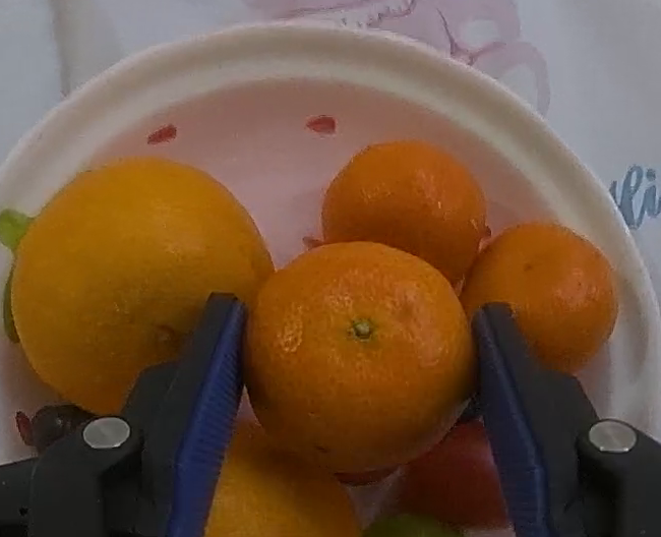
Question: Need depth of the mandarin at [357, 355] from the camera. A rough figure will do. Use a full sentence.
Answer: The estimated depth of the mandarin at [357, 355] from the camera is 104 mm.

Question: How far is the spot at [378, 187] from me, looking through this camera? A rough figure will do. Tell me briefly.
Answer: The spot at [378, 187] sits 154 mm from the camera.

Question: What's the as-the-crow-flies distance from the spot at [163, 536] to the mandarin at [357, 355]? A rough figure will do. Use a full sentence.
Answer: The segment joining the spot at [163, 536] and the mandarin at [357, 355] has a length of 45 mm.

Question: For the spot at [87, 297] and the spot at [445, 519], whose distance to the camera is larger? Use a full sentence.
Answer: Given the spot at [87, 297] and the spot at [445, 519], the farther one from the lens is the spot at [445, 519].

Question: Please tell me the depth of the spot at [204, 180] as seen from the camera. A rough figure will do. Use a full sentence.
Answer: From the lens, the spot at [204, 180] is about 140 mm away.

Question: Find the depth of the spot at [163, 536]. A rough figure will do. Use a full sentence.
Answer: Relative to the camera, the spot at [163, 536] sits at a depth of 72 mm.

Question: Which has the larger depth value, the spot at [259, 153] or the spot at [245, 344]? Use a full sentence.
Answer: In terms of distance to the camera, between the spot at [259, 153] and the spot at [245, 344] the larger belongs to the spot at [259, 153].

Question: How far is the spot at [378, 187] located from the spot at [204, 180]? A rough figure will do. Use a full sentence.
Answer: The 3D distance between the spot at [378, 187] and the spot at [204, 180] comes to 43 mm.

